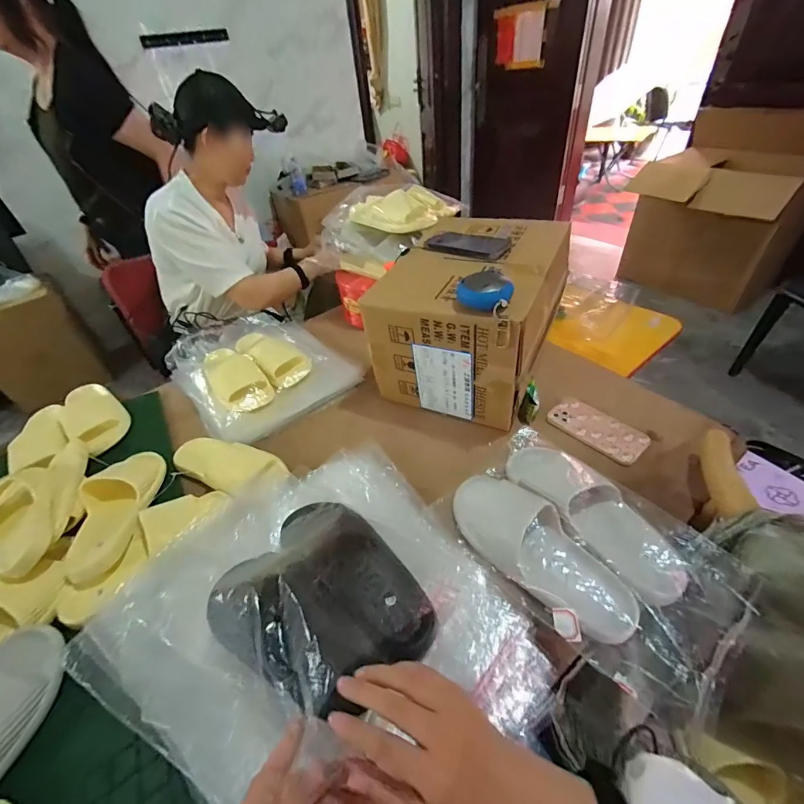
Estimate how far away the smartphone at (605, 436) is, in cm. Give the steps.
Opposite edges: (551, 408), (642, 454)
True size parallel to the image plane ~ 18.4 cm
Size in pixels = sqrt((642 - 551)**2 + (454 - 408)**2) = 102 px
Focal length ~ 380 px
Depth = focal length * true size / size in pixels = 380 * 18.4 / 102 = 68.5 cm
